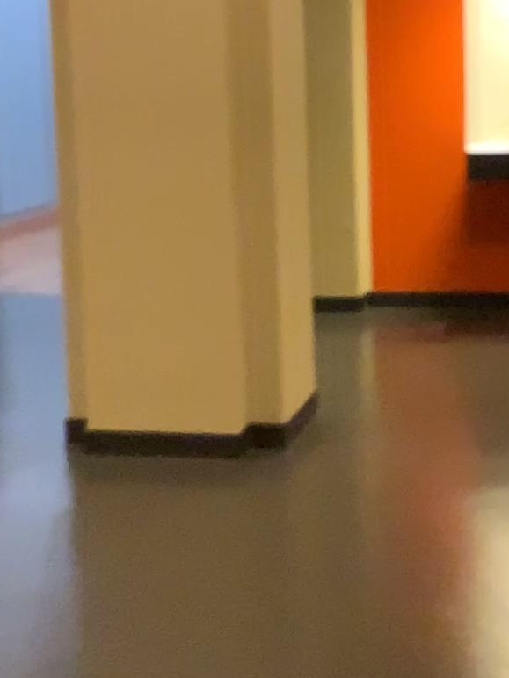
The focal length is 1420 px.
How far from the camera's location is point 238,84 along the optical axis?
15.9ft

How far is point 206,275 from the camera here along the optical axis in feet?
16.3

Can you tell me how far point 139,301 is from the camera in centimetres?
495

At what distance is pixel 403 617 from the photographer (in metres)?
3.61

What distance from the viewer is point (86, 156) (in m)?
4.79

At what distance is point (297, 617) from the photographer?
12.0ft

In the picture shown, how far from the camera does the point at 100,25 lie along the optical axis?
4692 millimetres

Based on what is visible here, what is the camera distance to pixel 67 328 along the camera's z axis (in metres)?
4.98
